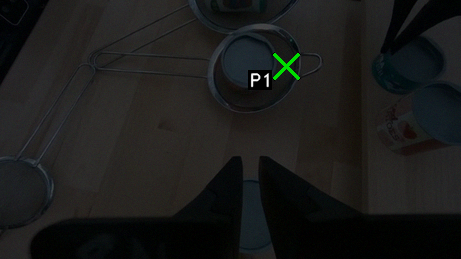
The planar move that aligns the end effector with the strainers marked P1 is 5.7cm to the right and 2.9cm up.
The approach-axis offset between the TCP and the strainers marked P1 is 18.8cm.
